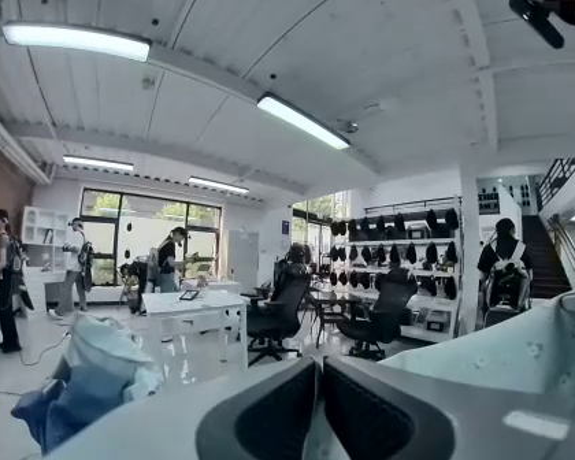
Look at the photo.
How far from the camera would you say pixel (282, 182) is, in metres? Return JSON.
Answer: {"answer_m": 4.596}
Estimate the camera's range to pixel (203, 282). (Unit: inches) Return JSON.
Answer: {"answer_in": 71.9}
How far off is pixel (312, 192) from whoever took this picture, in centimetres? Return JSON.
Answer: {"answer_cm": 477.4}
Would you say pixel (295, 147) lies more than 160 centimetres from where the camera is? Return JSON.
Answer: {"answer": true}
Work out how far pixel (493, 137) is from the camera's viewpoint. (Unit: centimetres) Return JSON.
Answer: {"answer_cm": 174.1}
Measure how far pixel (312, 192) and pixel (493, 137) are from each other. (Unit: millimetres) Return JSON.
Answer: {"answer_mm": 3589}
